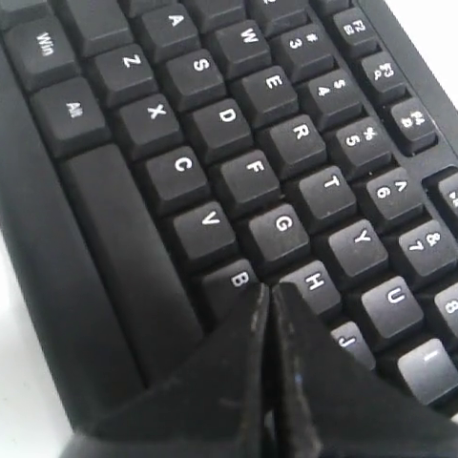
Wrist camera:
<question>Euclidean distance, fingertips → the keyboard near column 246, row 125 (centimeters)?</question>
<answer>Around 6.4 centimeters to the keyboard near column 246, row 125.</answer>
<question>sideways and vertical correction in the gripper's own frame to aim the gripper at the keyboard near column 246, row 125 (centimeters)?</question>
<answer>It's 0.6 centimeters to the left and 4.7 centimeters up in the gripper's frame.</answer>
